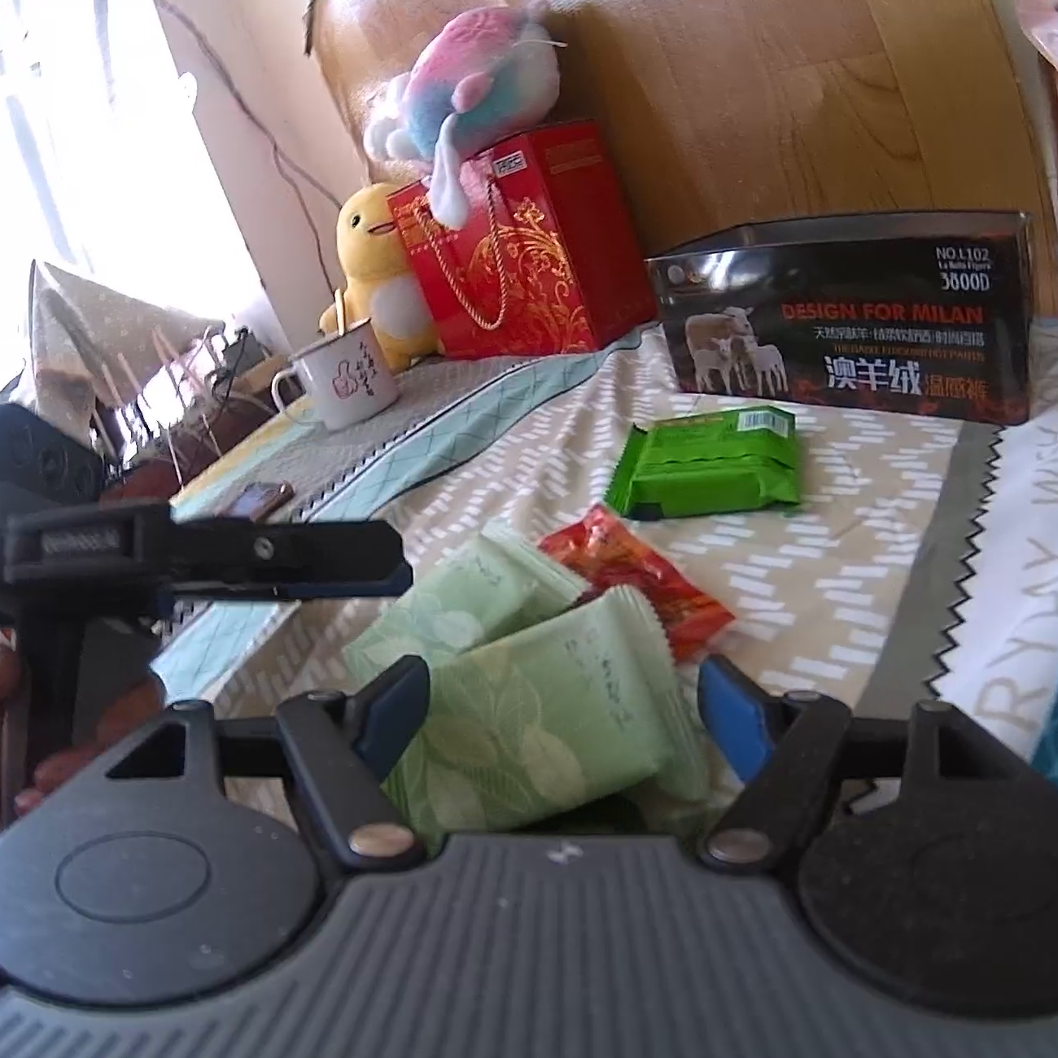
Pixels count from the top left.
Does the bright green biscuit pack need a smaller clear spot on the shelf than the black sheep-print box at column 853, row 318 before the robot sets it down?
Yes
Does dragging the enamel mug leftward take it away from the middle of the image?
Yes
